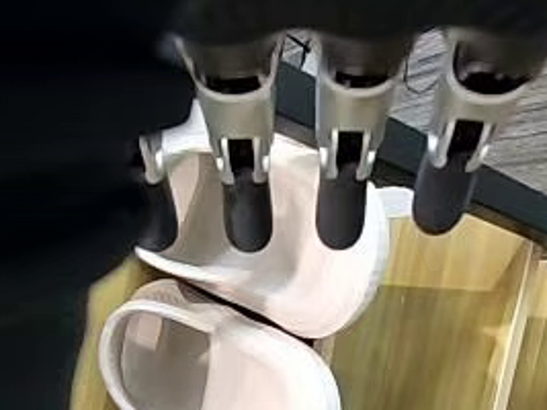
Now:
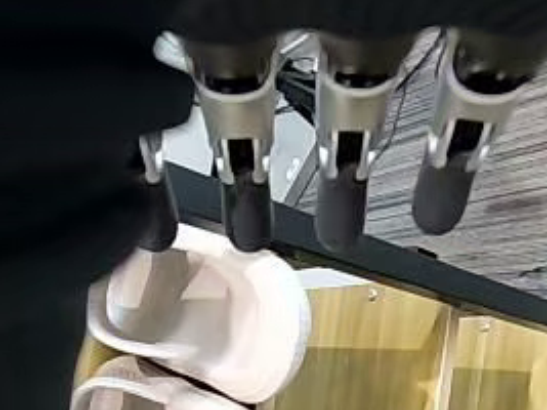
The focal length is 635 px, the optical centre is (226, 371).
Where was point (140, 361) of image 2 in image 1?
[182, 286]
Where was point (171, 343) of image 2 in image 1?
[219, 266]
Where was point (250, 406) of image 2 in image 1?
[310, 342]
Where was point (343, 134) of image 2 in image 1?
on the gripper
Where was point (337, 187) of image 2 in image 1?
on the gripper
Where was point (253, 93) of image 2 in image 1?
on the gripper
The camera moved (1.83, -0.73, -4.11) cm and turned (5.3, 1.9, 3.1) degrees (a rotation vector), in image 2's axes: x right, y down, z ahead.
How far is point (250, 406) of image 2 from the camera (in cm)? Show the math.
Match in image 1: (310, 342)
Lens distortion: small
With the camera's turn undone = (310, 342) rotated by (-5.3, -1.9, -3.1) degrees = (289, 397)
Parallax in x = 289 - 250 = 39 px
Pixels from centre = 289 - 226 = 63 px
Depth = (focal length · move right - pixels from centre · move ahead) / parallax = (635 · 1.83 - 63 · (-4.11)) / 39 = (1162.05 - (-258.93)) / 39 = 1420.98 / 39 = 36.4 cm
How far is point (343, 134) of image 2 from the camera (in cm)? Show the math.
Match in image 1: it moves with the camera, so can't triangulate
Estimated depth ≈ 14.2 cm
